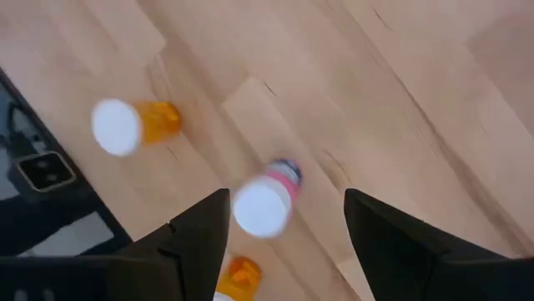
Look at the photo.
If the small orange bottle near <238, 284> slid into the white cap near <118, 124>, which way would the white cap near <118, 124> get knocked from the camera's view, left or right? Left
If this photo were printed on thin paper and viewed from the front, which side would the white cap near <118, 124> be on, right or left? Left
